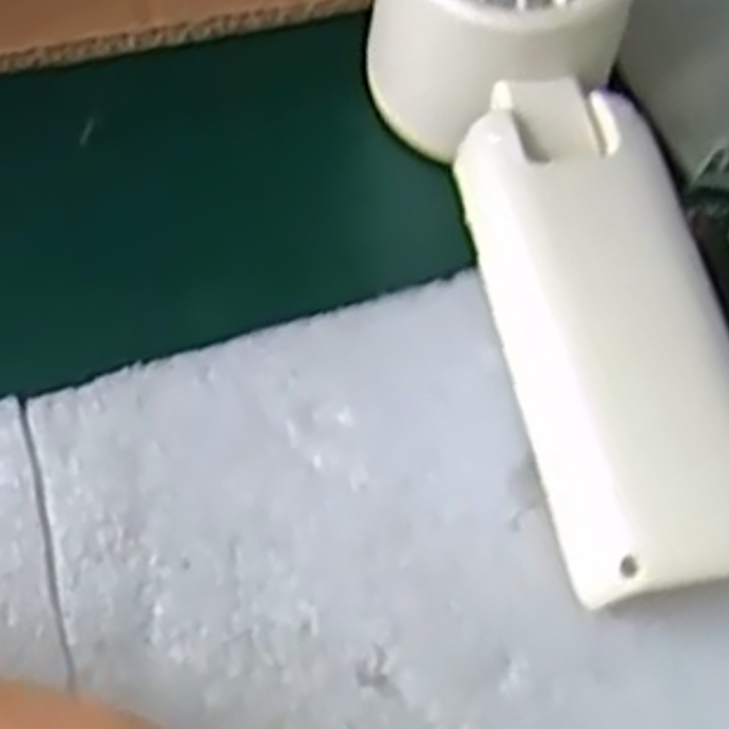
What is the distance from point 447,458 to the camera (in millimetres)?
296

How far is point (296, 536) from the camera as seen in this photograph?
287 millimetres

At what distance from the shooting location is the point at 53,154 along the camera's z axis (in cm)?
34.4

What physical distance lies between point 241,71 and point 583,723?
0.176 metres

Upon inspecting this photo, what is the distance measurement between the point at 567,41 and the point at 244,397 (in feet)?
0.333

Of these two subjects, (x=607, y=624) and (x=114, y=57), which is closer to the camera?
(x=607, y=624)

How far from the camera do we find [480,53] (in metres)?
0.314

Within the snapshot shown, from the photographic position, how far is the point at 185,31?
36.7cm

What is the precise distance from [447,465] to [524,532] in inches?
0.77

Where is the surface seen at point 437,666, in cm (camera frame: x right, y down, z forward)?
(1.3, 5.5, 27.6)

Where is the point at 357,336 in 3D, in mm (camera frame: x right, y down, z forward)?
(-2, -6, 312)

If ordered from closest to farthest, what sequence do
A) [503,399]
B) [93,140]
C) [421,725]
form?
[421,725] < [503,399] < [93,140]

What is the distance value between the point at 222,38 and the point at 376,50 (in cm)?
4.9

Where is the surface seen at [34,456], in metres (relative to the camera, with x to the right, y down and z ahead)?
(-0.066, 0.019, 0.293)

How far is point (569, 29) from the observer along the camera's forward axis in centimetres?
30.9

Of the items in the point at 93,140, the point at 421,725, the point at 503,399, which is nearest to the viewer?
the point at 421,725

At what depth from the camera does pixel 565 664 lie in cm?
27.7

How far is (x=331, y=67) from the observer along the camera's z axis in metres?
0.359

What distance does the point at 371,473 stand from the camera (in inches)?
11.60

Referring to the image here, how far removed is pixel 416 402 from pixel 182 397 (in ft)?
0.156

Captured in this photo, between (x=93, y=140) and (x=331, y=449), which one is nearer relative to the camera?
(x=331, y=449)

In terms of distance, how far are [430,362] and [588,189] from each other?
0.047 meters
